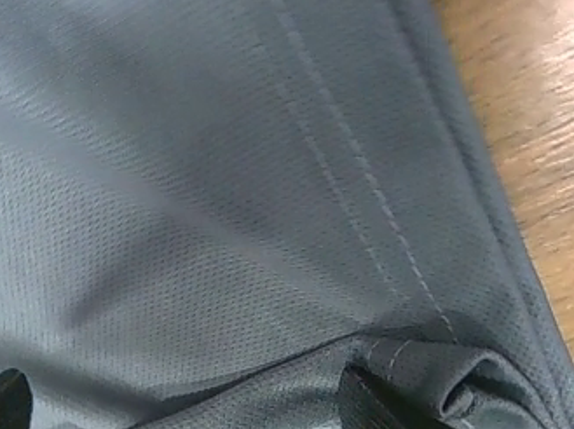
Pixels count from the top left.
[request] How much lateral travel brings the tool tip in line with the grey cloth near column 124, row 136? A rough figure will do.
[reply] left: 1 centimeter
